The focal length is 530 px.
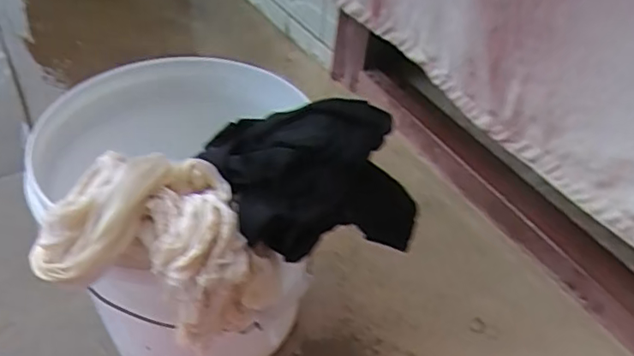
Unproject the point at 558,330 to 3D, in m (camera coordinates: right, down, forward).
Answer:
(0.294, 0.186, 0.642)

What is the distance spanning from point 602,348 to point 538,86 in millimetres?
330

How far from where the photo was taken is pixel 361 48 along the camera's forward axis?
3.329ft

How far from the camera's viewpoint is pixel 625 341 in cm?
62.1

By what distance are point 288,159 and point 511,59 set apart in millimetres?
448

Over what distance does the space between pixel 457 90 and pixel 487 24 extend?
0.116m

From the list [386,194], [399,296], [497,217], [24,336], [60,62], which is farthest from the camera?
[60,62]

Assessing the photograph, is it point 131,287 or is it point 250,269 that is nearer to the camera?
point 250,269

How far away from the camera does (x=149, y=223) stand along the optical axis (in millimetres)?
359

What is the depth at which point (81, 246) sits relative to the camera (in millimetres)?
330

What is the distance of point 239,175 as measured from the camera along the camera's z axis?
382 mm

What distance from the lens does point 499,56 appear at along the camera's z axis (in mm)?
692

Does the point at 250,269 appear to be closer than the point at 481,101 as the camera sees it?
Yes

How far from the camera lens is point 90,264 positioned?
0.328 metres

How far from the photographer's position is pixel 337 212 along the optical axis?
0.372 metres

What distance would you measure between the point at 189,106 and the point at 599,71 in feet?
1.615

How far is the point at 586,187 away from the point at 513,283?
0.153 m

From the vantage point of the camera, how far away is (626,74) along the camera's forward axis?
0.609 meters

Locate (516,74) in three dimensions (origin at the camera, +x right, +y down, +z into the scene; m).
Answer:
(0.263, -0.137, 0.696)

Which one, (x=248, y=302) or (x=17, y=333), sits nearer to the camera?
(x=248, y=302)

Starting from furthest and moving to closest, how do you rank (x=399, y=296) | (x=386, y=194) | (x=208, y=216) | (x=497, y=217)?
1. (x=497, y=217)
2. (x=399, y=296)
3. (x=386, y=194)
4. (x=208, y=216)

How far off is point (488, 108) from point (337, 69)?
36.1 cm

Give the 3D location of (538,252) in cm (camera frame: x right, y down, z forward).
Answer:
(30.2, 10.1, 71.8)
